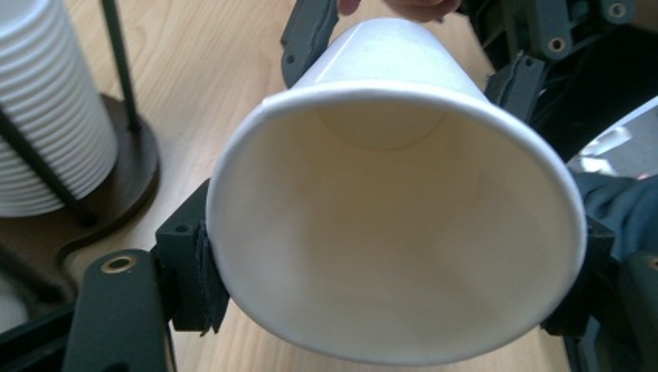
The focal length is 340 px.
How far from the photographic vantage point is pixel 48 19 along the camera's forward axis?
0.119m

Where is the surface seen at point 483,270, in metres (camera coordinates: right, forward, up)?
(0.034, 0.073, -0.018)

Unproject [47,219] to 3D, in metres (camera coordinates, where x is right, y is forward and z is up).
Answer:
(-0.141, 0.168, -0.017)

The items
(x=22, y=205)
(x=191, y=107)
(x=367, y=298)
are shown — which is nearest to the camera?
(x=367, y=298)

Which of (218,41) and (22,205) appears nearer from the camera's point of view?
(22,205)

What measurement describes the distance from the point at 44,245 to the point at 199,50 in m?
0.183

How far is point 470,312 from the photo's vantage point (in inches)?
2.84

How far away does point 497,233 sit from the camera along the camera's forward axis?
2.85 inches

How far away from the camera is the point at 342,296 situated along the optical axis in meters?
0.083

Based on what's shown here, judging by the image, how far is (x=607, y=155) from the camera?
5.358 ft

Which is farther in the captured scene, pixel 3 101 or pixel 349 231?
pixel 3 101

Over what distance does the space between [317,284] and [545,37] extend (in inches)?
4.33

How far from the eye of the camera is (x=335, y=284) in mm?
84

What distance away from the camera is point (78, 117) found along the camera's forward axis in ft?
0.490

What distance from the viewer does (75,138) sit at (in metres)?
0.152

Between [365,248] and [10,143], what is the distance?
0.402ft

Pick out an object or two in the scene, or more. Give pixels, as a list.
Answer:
- cup (396, 233)

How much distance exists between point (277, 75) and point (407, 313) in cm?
24.7
